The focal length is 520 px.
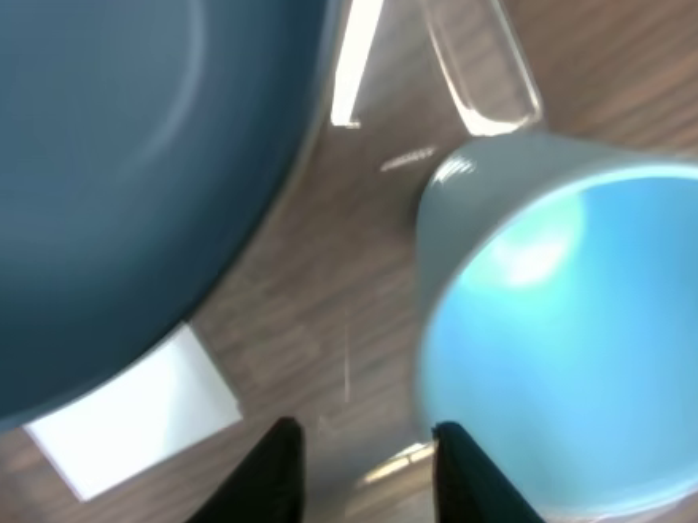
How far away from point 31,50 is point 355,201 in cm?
10.9

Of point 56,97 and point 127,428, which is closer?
point 56,97

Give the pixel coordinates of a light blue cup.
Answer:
[625, 320]

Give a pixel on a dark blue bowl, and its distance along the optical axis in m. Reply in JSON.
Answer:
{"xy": [51, 177], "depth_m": 0.167}

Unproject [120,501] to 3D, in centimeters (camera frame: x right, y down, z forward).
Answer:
(-8.9, 9.4, 20.5)

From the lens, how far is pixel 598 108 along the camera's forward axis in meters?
0.17

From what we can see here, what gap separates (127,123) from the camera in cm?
16.4

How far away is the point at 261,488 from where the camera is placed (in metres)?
0.07

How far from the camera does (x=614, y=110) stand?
0.17 meters

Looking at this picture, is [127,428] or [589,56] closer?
[589,56]

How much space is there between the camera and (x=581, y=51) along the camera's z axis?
0.559 feet

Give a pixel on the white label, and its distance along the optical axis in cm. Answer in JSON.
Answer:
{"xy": [134, 407], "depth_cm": 19.4}

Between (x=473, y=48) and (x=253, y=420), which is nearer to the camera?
(x=473, y=48)

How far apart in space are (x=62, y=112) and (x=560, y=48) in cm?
16.3

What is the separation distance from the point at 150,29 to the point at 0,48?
0.147ft

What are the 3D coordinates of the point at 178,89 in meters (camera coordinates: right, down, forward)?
(-0.053, -0.053, 0.162)

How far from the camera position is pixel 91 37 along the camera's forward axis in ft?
0.52

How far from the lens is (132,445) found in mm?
198

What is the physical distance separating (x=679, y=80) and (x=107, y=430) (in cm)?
24.2

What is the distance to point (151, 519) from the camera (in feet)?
0.68
